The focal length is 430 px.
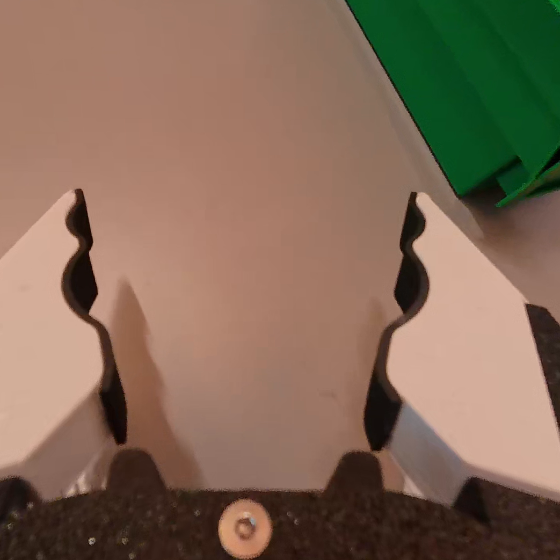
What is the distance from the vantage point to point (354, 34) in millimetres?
273

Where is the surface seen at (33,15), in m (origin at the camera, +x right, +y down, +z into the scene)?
(-0.141, -0.151, 0.222)

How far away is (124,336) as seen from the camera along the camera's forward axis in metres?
0.184

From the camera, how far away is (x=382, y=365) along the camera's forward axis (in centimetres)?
7.8

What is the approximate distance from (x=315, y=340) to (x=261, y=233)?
2.26 inches

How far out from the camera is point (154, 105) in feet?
0.729

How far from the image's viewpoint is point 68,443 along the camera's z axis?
0.066 metres

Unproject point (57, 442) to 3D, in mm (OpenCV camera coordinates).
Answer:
(-33, 23, 64)

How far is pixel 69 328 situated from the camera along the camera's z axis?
80 mm

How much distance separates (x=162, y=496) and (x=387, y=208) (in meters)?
0.205

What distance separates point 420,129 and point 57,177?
0.204m

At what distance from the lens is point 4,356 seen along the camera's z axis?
0.074m

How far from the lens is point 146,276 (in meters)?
0.194

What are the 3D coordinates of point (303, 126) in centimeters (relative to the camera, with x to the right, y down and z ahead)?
(1.3, -8.9, 24.0)

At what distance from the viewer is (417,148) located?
254 mm
